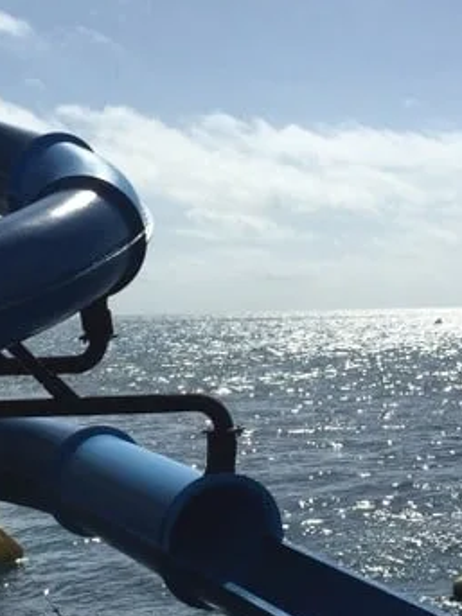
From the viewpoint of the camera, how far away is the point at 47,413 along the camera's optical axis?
39.8 ft

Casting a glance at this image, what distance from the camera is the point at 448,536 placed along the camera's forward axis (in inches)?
967

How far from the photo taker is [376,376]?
80916mm

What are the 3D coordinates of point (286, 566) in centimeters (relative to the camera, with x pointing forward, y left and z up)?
(1211, -58, -278)

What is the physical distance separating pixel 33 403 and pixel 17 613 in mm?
8014

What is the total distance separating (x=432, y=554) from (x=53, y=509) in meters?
11.8

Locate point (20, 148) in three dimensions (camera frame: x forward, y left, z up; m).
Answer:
(12.79, 2.48, 1.89)

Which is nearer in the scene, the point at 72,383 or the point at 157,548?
the point at 157,548

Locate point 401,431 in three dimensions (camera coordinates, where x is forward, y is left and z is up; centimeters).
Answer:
(4549, -680, -497)

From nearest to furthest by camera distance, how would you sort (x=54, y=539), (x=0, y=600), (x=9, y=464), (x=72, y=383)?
(x=9, y=464)
(x=0, y=600)
(x=54, y=539)
(x=72, y=383)

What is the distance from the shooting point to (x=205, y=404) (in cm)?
1297

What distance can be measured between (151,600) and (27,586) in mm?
2663

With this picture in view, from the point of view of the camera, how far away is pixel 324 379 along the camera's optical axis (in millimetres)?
76886

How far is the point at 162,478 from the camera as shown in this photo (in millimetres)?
11757

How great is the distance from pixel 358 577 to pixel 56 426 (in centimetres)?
413

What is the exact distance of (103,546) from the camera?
948 inches

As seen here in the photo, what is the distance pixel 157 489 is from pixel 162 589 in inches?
367

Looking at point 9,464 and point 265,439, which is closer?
point 9,464

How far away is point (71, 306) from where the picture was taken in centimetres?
992

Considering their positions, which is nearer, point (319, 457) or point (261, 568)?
point (261, 568)

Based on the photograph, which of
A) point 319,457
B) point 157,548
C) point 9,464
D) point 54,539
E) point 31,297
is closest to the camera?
point 31,297

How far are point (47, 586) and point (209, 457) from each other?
9.22 metres

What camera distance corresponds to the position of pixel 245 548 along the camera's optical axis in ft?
40.5
